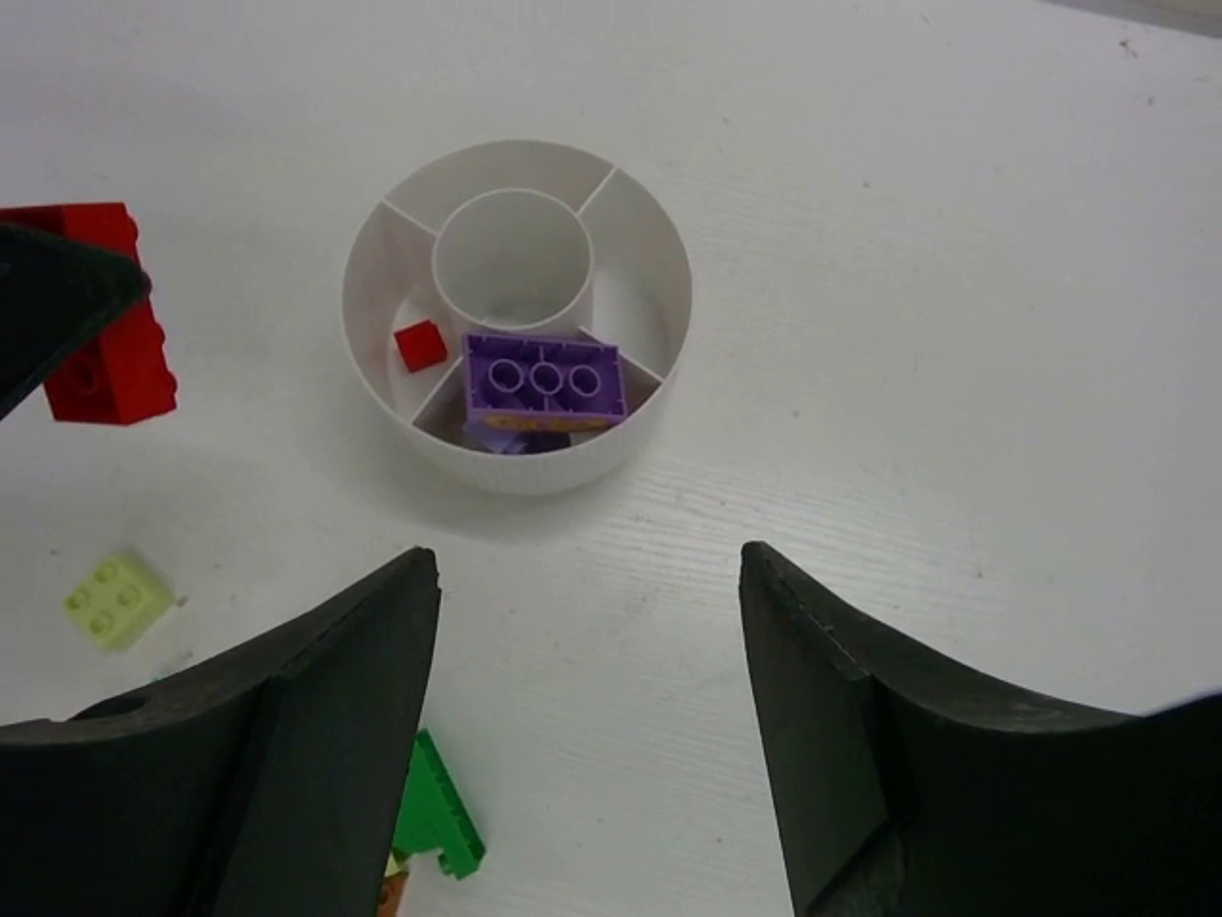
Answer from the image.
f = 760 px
Input: With pixel rows counted downward from the top edge, which has the larger row number, the purple brick located at (527, 383) or the yellow-green lego located at (121, 600)?
A) the purple brick
B) the yellow-green lego
Output: B
Input: If someone behind the camera can't find the red lego located at (422, 348), should I say check to the right or left of the yellow-green lego located at (121, 600)?
A) right
B) left
Output: A
Input: Imagine arms parked at each side of the frame. Which arm, right or left, would need to stretch more to reach the yellow-green lego located at (121, 600)?
A) right
B) left
Output: A
Input: If x were measured leftward from the right edge, which of the red lego located at (422, 348) and the image centre would have the higher x, the object or the centre?
A) the centre
B) the object
Output: B
